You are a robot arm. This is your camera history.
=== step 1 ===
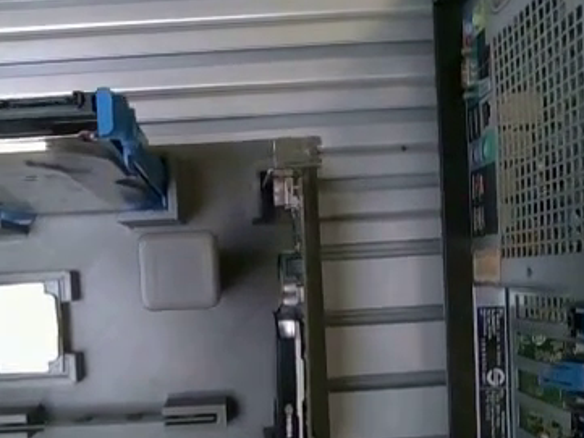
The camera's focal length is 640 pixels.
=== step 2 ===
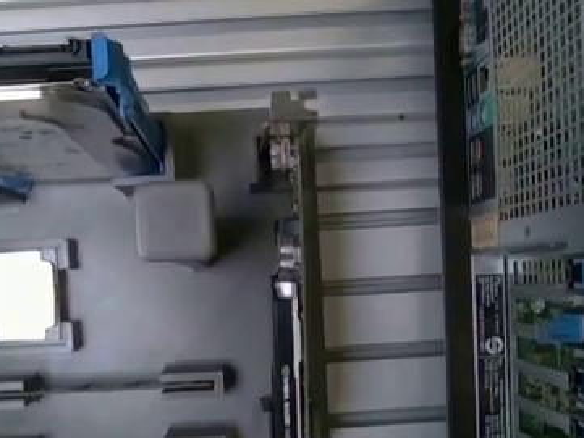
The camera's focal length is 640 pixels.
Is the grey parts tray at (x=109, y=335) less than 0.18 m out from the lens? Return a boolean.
False
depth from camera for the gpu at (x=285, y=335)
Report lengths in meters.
Roughly 0.295 m.
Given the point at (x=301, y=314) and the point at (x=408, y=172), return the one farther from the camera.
The point at (x=408, y=172), I'd say.
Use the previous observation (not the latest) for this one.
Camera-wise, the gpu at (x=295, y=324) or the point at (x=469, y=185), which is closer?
The gpu at (x=295, y=324) is the nearer one.
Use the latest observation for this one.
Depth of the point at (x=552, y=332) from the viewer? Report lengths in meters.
About 0.251 m.
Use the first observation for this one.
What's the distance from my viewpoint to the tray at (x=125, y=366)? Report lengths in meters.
About 0.359 m.
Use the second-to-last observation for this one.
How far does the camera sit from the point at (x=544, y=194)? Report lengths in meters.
Around 0.279 m.
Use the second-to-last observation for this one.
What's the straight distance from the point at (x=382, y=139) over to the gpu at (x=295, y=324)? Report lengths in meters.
roughly 0.141 m
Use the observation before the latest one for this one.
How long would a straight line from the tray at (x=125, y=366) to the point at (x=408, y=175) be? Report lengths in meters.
The distance is about 0.200 m.
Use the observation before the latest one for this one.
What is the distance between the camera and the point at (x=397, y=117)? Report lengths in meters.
Estimated at 0.391 m.
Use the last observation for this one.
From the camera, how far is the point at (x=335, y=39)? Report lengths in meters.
Close to 0.393 m.
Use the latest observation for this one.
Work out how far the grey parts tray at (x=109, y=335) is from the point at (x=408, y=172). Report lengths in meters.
Best guess: 0.200 m.
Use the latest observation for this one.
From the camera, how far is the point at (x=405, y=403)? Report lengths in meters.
Its depth is about 0.375 m.
